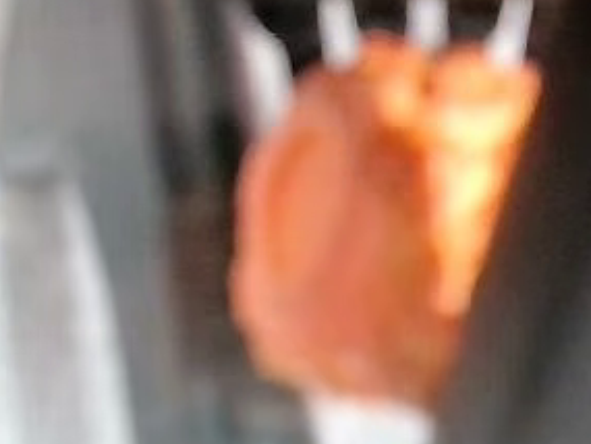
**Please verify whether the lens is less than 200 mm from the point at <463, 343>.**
yes

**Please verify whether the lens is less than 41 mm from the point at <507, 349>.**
no

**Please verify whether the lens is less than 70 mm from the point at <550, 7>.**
no

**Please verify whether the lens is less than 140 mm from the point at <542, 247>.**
yes

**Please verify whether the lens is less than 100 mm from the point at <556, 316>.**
yes

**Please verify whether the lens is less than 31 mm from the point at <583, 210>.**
no

